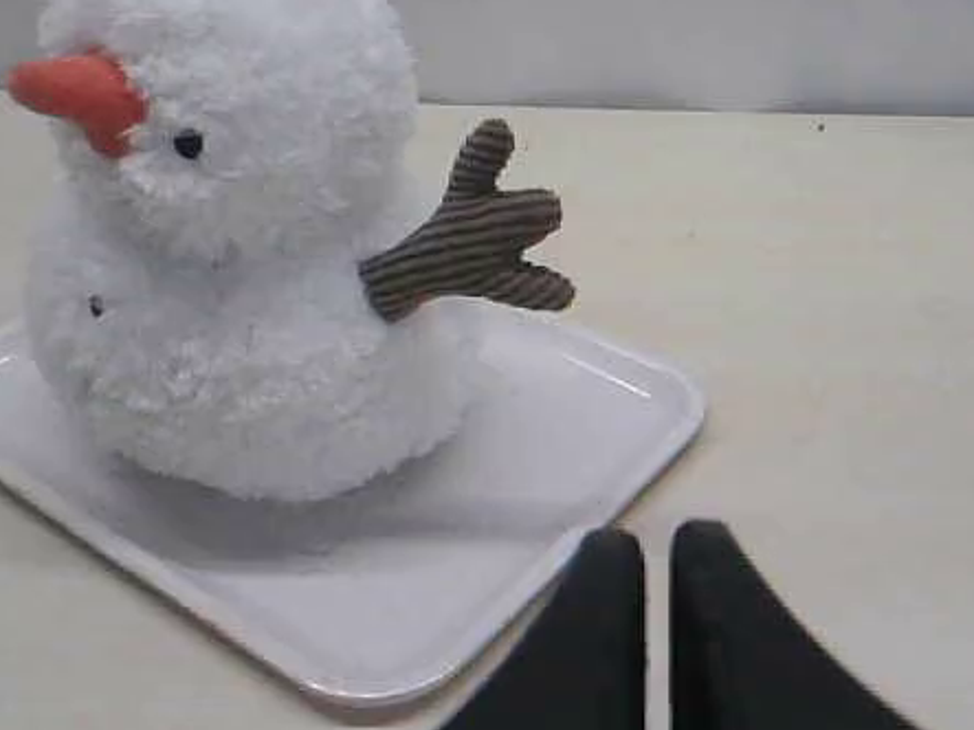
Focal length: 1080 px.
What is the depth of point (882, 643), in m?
0.346
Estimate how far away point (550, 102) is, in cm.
70.4
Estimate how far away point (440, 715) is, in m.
0.316
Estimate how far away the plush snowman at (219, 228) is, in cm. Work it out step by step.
True size ≈ 14.7 cm
Edge pixels: (46, 378), (412, 64)
Apparent size = √((412 - 46)² + (378 - 64)²) = 482 px
Depth = focal length × true size / apparent size = 1080 × 14.7 / 482 = 32.9 cm
